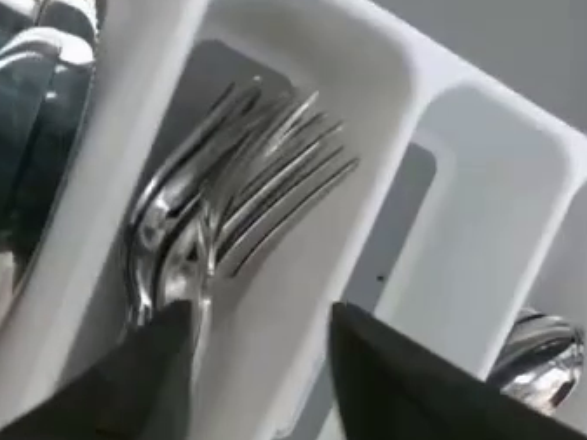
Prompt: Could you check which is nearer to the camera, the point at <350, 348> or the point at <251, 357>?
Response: Looks like the point at <350, 348>.

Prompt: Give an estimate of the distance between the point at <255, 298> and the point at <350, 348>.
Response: Roughly 2.4 inches in a straight line.

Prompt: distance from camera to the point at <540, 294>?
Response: Looks like 8.0 inches.

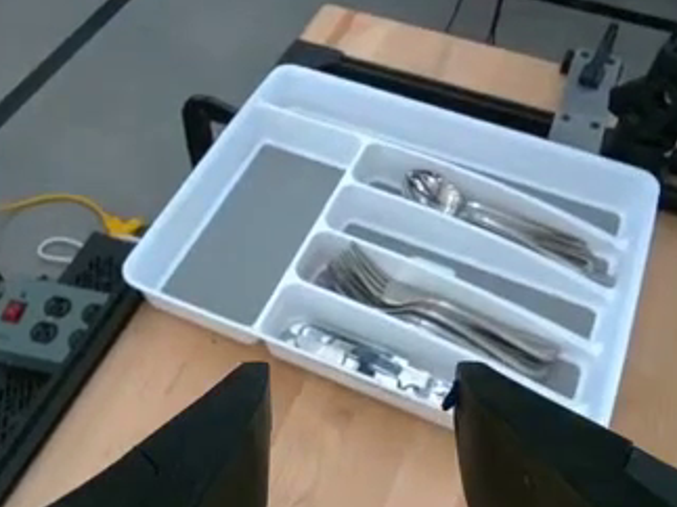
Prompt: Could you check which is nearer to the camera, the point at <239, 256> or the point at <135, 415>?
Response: Looks like the point at <135, 415>.

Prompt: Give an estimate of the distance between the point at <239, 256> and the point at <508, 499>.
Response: Roughly 21.1 inches in a straight line.

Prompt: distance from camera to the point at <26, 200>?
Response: Looks like 70.6 inches.

